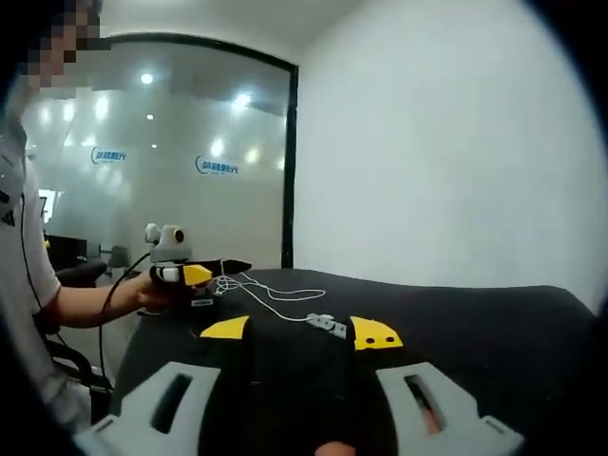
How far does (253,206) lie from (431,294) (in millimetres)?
958

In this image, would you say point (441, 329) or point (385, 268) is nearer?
point (441, 329)

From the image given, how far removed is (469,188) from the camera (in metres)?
0.416

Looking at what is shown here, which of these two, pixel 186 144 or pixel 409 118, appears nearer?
pixel 409 118

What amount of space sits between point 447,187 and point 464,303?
0.346m

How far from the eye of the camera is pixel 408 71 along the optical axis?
1.758ft

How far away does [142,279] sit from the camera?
0.253 meters

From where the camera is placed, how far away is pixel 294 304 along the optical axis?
414 mm

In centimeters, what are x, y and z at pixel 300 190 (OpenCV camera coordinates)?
(-1.1, -21.5, 114.3)

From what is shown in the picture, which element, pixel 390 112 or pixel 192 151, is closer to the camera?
pixel 390 112

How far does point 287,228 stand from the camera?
119.4 centimetres

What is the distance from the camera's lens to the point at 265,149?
1148 mm

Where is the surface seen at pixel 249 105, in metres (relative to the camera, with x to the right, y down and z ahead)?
(-0.344, -0.788, 1.095)

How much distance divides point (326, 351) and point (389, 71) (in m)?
0.985

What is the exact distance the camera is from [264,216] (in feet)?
3.741

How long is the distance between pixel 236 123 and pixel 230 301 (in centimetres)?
104.2

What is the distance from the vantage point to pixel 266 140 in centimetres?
115.5
